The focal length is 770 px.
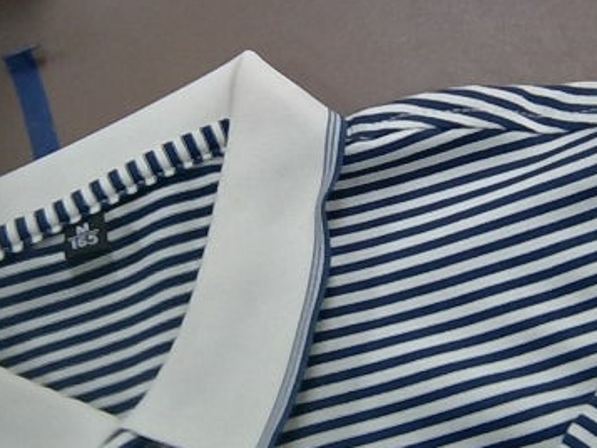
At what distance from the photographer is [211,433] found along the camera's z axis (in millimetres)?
221

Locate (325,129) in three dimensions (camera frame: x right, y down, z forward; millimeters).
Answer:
(8, -29, 239)

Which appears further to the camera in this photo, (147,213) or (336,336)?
(147,213)

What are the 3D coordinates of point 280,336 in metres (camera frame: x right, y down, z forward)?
(-0.005, 0.033, 0.225)

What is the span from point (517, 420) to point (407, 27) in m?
0.133

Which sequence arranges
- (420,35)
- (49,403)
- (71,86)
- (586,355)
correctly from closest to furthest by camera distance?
(586,355) → (49,403) → (420,35) → (71,86)

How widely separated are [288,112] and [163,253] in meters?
0.060

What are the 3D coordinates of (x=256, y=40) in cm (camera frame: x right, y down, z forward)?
(-1.5, -6.4, 27.2)

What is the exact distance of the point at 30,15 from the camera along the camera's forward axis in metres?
0.292

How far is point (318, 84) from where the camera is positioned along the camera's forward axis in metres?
0.262

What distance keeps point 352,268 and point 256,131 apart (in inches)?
2.11

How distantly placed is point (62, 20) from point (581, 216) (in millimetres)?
196

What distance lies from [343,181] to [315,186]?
0.036 ft

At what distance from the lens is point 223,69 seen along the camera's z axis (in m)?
0.260

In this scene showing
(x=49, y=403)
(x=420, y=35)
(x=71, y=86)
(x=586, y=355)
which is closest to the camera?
(x=586, y=355)

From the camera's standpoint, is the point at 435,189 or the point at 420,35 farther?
the point at 420,35

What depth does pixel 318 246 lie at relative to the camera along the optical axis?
23.0 cm

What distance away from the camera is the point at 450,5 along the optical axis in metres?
0.261

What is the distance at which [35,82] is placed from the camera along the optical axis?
0.930 ft

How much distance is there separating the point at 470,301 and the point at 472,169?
0.135 feet

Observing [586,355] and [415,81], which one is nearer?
[586,355]

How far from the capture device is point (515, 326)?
221 mm

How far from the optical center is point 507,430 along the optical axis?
0.210 meters
